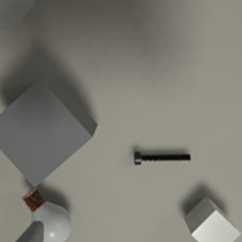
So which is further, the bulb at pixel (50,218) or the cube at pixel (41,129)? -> bulb
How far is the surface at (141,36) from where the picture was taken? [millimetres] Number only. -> 211
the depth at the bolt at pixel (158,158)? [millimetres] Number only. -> 217
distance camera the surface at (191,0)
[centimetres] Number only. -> 21
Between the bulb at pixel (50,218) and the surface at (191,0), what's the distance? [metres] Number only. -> 0.17
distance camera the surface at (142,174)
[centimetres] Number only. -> 23
